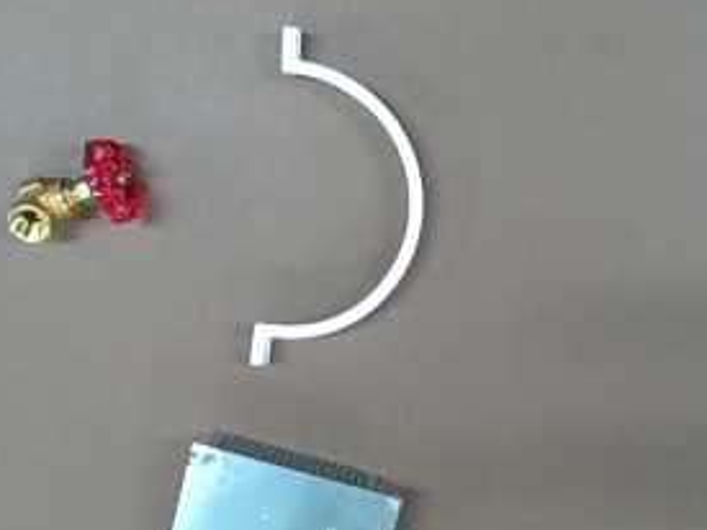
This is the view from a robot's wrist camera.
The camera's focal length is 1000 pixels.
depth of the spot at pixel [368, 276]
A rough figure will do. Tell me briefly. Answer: The depth is 61 cm.
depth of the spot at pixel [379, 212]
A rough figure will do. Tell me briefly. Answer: The depth is 61 cm.
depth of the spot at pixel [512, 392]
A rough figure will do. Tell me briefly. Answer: The depth is 61 cm.
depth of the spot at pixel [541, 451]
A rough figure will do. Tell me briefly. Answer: The depth is 62 cm.
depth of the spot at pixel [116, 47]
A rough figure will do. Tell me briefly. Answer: The depth is 61 cm.
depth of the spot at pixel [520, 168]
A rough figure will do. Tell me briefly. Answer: The depth is 60 cm.
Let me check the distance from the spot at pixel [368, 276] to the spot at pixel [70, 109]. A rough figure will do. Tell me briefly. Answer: I get 21 cm.
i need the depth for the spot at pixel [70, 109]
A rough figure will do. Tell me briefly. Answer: 61 cm or so.
